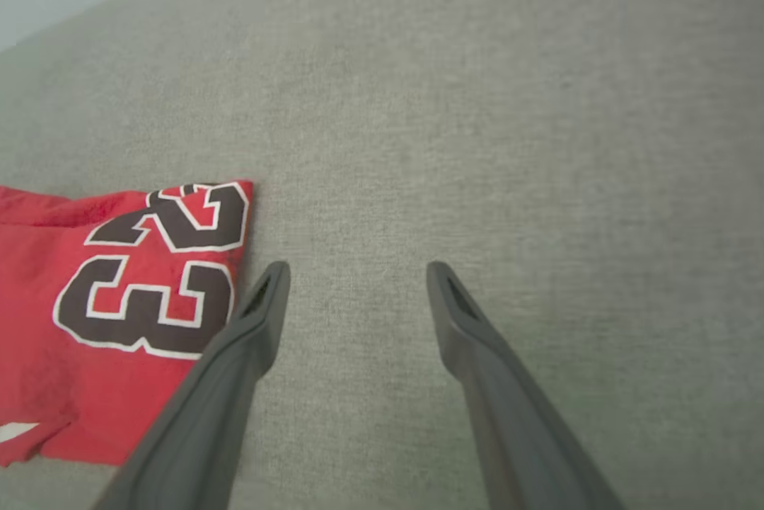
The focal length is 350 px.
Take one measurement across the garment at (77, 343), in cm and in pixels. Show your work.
Real span ≈ 14.8 cm
Edges: (76, 200), (79, 459)
Span in pixels = √((79 − 76)² + (459 − 200)²) = 259 px
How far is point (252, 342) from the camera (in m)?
0.08
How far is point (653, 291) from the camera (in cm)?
12.6
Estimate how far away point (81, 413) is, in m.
0.16
